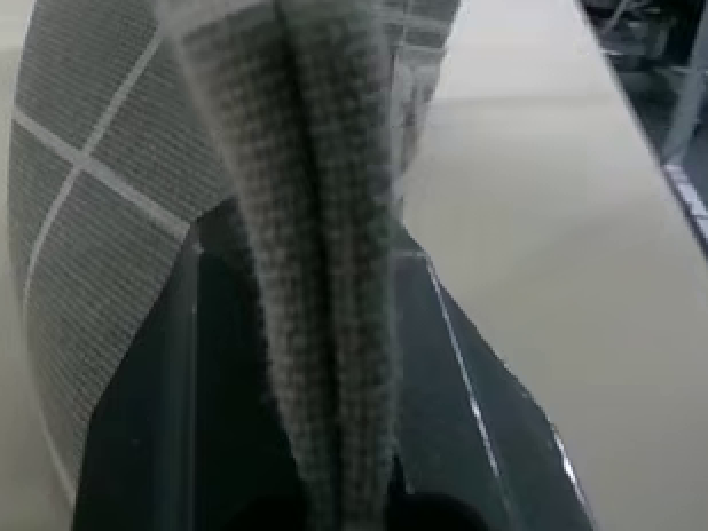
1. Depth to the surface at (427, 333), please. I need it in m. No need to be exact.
0.07 metres
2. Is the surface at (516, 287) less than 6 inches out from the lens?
no
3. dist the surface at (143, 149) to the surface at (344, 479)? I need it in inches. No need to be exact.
2 inches
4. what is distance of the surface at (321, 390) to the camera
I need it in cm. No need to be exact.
6 centimetres
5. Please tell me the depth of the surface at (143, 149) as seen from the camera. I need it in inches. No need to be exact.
4 inches
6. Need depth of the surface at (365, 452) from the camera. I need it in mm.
63 millimetres
